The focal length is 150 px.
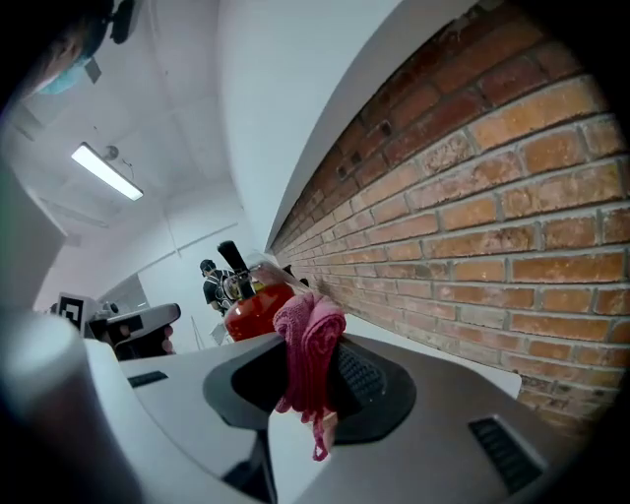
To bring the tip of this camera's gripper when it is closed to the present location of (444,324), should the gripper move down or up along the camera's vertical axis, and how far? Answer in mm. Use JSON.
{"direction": "down", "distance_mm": 122}

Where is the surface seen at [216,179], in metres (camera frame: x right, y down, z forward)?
(-1.852, -1.584, 2.426)

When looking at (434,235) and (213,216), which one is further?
(213,216)

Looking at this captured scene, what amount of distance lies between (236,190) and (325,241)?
2.66 m

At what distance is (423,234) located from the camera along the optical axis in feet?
0.97

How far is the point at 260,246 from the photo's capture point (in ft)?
7.93

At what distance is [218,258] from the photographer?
238.6 centimetres

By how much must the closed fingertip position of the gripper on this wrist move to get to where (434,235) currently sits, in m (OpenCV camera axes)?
(0.281, -0.108, 0.166)

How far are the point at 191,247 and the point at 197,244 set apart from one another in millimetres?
119

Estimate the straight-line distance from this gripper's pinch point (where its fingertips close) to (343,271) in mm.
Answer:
622

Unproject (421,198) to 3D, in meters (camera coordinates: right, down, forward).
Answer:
(0.240, -0.134, 0.266)

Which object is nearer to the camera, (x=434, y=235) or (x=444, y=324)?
(x=434, y=235)

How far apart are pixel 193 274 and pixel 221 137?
2.25 metres

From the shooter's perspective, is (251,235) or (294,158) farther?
(251,235)

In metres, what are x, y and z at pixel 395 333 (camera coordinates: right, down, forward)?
(0.338, 0.291, 0.515)

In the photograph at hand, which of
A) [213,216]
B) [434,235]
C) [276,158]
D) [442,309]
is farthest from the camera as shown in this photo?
[213,216]

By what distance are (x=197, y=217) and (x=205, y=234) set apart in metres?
0.38

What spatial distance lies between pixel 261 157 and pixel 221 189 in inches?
100.86

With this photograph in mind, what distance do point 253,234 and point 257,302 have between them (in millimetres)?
2674

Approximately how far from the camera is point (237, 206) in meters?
2.57

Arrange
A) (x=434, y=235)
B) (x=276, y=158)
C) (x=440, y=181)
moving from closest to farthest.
(x=440, y=181) < (x=434, y=235) < (x=276, y=158)

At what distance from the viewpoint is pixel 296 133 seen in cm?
30.2

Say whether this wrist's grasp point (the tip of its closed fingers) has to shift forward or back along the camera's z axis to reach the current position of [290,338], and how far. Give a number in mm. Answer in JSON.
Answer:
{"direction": "back", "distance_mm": 25}

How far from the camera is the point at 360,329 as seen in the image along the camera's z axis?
2.121 feet

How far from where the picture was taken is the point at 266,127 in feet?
1.34

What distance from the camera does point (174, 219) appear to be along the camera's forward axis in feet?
6.91

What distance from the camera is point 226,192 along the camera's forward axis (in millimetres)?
2504
